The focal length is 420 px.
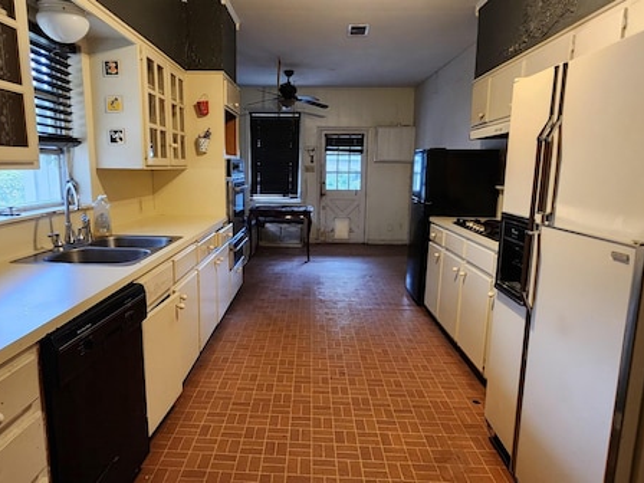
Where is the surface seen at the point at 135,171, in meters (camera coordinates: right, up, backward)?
(-1.44, 0.54, -3.09)

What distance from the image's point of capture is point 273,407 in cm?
234

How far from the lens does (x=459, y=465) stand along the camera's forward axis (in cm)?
201

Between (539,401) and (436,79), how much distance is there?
5.26 meters

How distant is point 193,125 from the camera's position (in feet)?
11.6

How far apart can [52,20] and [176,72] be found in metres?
1.44

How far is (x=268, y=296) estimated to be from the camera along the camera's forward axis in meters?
4.30

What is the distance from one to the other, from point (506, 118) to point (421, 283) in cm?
169

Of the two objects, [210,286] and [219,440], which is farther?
[210,286]

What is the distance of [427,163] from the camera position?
385 cm

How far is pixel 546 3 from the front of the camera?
2.62 m

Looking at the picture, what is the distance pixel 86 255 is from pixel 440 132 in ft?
16.2

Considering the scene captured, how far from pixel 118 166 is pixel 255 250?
407cm

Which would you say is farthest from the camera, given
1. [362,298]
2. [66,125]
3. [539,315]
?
[362,298]

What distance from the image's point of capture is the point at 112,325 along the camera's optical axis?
1388 millimetres

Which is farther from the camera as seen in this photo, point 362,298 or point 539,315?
point 362,298

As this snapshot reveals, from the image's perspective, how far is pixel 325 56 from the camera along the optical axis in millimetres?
5101

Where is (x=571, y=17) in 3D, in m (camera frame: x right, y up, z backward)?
(1.27, 1.16, -2.37)

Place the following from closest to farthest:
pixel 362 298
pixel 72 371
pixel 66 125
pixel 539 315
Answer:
pixel 72 371 < pixel 539 315 < pixel 66 125 < pixel 362 298

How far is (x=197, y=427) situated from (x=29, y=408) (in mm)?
1202

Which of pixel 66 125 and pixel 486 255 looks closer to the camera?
pixel 66 125

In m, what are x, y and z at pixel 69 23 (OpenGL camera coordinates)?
(-1.18, 1.02, -1.84)

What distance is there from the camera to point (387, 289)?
15.5 feet
